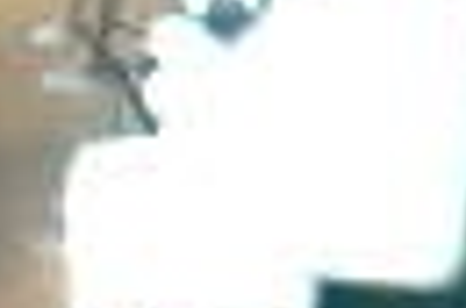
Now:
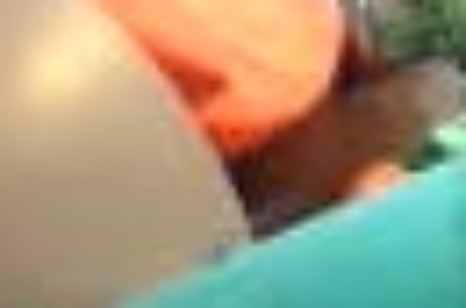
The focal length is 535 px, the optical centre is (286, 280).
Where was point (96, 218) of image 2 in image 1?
[22, 31]
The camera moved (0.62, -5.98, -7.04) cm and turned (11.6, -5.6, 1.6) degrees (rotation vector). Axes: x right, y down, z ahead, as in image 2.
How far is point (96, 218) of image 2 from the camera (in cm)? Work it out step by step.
Same point in image 1: (22, 31)
Lens distortion: too large to triangulate
Estimated depth: about 55.5 cm
